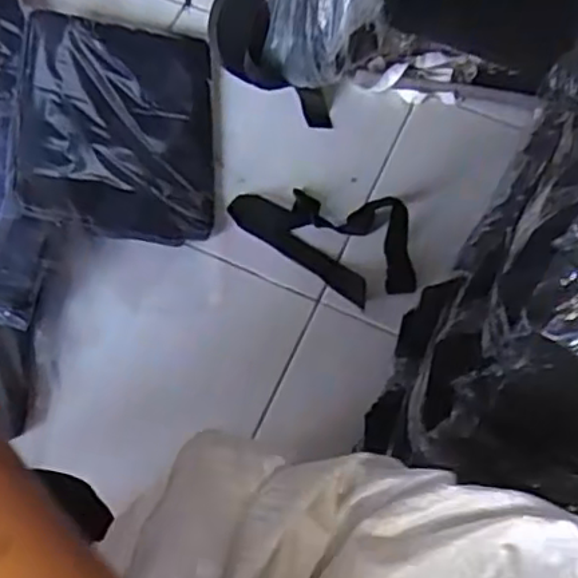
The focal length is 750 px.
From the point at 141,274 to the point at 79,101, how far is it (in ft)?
0.880

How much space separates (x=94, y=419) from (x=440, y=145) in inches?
25.77

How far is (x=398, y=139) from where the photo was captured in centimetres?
118.8

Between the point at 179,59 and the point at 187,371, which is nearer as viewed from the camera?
the point at 187,371

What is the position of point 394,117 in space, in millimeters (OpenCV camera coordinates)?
(156, -261, 1185)

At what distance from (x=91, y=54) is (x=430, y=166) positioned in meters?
0.530

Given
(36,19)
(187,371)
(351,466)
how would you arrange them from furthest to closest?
1. (36,19)
2. (187,371)
3. (351,466)

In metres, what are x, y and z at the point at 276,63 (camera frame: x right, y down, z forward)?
(-0.021, -0.309, 1.056)

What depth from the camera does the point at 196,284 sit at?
39.90 inches

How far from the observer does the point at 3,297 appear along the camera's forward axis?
901mm

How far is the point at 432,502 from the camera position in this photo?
0.444 m

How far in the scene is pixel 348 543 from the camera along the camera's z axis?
0.446 meters

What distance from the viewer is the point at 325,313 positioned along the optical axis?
102.4cm

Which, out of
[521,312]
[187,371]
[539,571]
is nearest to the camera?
[539,571]

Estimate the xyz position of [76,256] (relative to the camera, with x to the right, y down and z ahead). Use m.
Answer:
(-0.276, -0.042, 0.954)

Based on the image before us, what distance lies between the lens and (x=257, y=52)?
1059mm

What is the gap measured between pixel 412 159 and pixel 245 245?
0.312m

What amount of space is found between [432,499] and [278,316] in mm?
590

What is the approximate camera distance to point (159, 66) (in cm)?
114.9

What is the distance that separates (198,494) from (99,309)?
559 mm

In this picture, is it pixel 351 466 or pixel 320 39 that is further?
pixel 320 39

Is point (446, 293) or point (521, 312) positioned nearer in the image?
point (521, 312)

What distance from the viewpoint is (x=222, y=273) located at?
1022 millimetres
